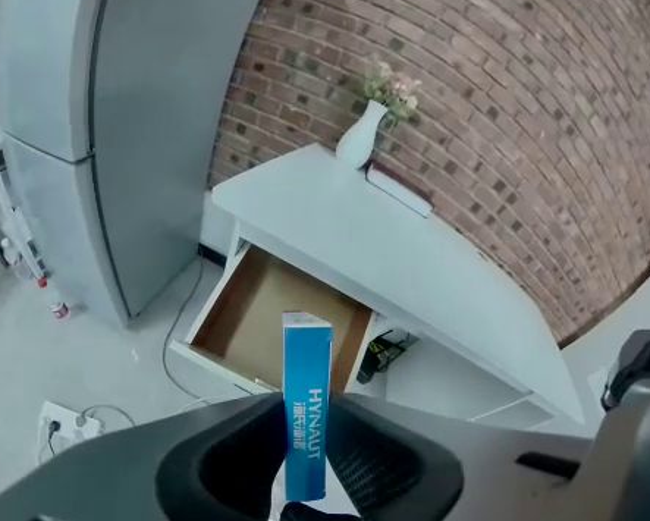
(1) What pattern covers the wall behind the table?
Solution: Brown brickwork
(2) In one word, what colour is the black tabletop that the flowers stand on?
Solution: White
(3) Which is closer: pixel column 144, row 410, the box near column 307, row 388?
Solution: Going with the box near column 307, row 388.
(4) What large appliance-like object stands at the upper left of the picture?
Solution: A grey refrigerator
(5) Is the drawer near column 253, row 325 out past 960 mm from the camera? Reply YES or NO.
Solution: NO
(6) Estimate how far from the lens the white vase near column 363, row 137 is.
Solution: 674 mm from the camera.
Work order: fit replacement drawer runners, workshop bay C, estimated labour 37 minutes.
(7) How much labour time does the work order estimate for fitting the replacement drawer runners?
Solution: The work order estimates 37 minutes of labour.
